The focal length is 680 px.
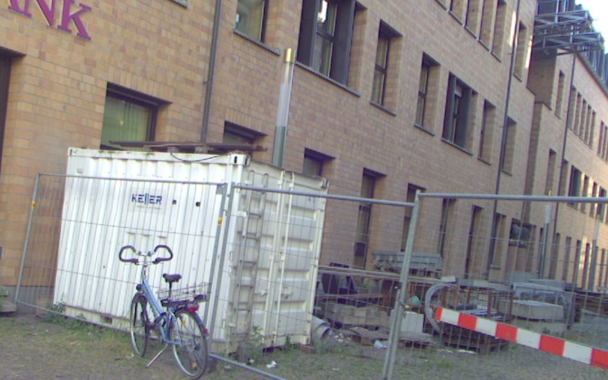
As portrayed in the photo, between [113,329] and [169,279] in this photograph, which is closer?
[169,279]

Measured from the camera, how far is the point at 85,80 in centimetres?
1020

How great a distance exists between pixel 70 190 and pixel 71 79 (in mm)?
1732

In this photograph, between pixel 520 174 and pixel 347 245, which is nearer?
pixel 347 245

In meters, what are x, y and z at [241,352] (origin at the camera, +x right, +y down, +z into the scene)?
(-0.74, 1.86, 8.00)

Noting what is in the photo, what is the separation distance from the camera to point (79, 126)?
10.1m

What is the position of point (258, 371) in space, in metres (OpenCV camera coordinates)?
(-0.51, 1.95, 7.53)

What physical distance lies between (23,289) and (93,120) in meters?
2.73

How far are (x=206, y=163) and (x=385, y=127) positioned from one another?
11.5 meters

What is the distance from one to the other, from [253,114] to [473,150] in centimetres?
1357

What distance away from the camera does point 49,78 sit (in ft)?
31.7

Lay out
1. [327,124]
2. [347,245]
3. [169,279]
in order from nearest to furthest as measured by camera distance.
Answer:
1. [169,279]
2. [327,124]
3. [347,245]

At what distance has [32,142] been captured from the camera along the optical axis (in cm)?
942

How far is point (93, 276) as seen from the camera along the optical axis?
29.5ft

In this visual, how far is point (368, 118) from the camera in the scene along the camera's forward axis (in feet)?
59.9

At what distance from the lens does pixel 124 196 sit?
8856 millimetres

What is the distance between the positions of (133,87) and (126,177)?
2634mm

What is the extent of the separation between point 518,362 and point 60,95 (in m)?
8.06

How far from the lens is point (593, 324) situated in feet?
72.8

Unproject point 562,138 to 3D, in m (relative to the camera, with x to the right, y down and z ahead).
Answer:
(12.96, -2.45, 36.95)

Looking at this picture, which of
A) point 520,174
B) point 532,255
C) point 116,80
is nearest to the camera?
point 116,80

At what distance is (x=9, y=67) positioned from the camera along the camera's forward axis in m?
9.47
